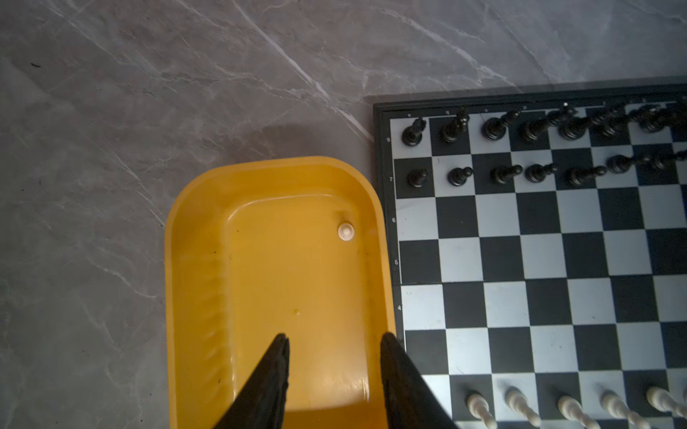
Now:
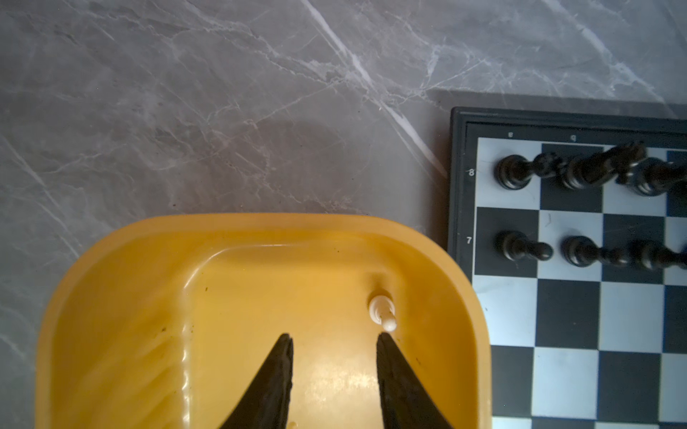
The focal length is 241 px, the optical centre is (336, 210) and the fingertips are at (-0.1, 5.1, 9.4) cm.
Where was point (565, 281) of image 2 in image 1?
[453, 197]
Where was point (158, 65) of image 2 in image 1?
[202, 103]
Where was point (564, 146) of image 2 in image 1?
[442, 117]
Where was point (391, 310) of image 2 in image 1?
[351, 231]
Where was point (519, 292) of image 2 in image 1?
[425, 206]
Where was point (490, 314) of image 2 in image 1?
[409, 221]
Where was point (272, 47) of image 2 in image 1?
[268, 84]
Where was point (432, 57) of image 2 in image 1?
[364, 77]
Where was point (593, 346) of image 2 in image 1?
[475, 235]
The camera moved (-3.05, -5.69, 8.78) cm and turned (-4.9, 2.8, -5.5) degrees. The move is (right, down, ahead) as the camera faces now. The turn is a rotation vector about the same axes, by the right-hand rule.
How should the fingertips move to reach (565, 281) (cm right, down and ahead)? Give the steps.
Same point in image 1: (453, 197)
Lens distortion: small
Without the rotation = (453, 197) rotated by (4.9, -2.8, 5.5) degrees = (441, 187)
Disparity in x = 441 - 565 = -124 px
Pixels from centre = 441 - 336 = 105 px
Depth = (focal length × move right - pixels from centre × move ahead) / disparity = (241 × (-3.05) - 105 × 8.78) / (-124) = (-735.05 - 921.9) / (-124) = -1656.95 / (-124) = 13.4 cm
Right of the camera ≈ 12.8 cm
Down from the camera ≈ 3.7 cm
Offset = (right, down, depth) - fingertips = (12.8, 3.7, 13.4) - (-0.1, 5.1, 9.4) = (12.9, -1.4, 4.0) cm
Between the fingers? no
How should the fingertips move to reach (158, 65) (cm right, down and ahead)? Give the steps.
Same point in image 1: (202, 103)
Lens distortion: small
Without the rotation = (202, 103) rotated by (4.9, -2.8, 5.5) degrees = (192, 60)
Disparity in x = 192 - 158 = 34 px
Pixels from centre = 192 - 336 = -144 px
Depth = (focal length × move right - pixels from centre × move ahead) / disparity = (241 × (-3.05) - (-144) × 8.78) / 34 = (-735.05 - (-1264.32)) / 34 = 529.27 / 34 = 15.6 cm
Right of the camera ≈ -11.5 cm
Down from the camera ≈ -8.8 cm
Offset = (right, down, depth) - fingertips = (-11.5, -8.8, 15.6) - (-0.1, 5.1, 9.4) = (-11.4, -13.9, 6.2) cm
Between the fingers? no
